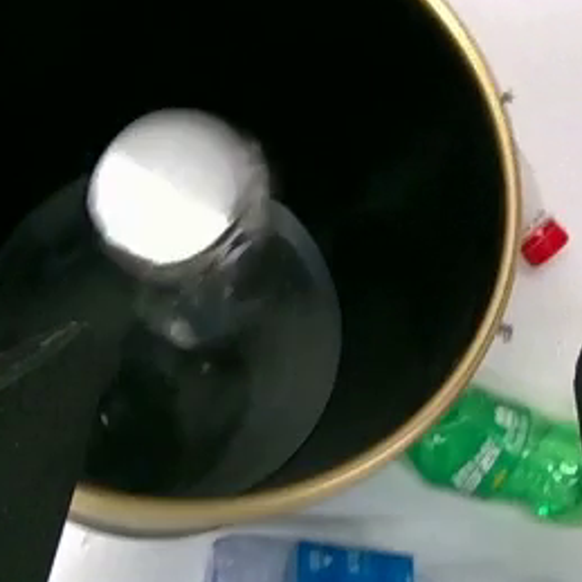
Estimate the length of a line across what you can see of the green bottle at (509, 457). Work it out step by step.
Real size ≈ 5.3 cm
Endpoints: (496, 497), (526, 408)
Size in the image = sqrt((526 - 496)^2 + (497 - 408)^2) = 94 px
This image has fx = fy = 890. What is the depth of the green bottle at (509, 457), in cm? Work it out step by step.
Depth = focal length * real size / size in the image = 890 * 5.3 / 94 = 50.2 cm
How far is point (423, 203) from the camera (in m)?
0.373
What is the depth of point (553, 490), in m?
0.509
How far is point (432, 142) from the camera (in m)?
0.353
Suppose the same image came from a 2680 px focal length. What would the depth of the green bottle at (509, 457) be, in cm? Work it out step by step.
Depth = focal length * real size / size in the image = 2680 * 5.3 / 94 = 151.1 cm
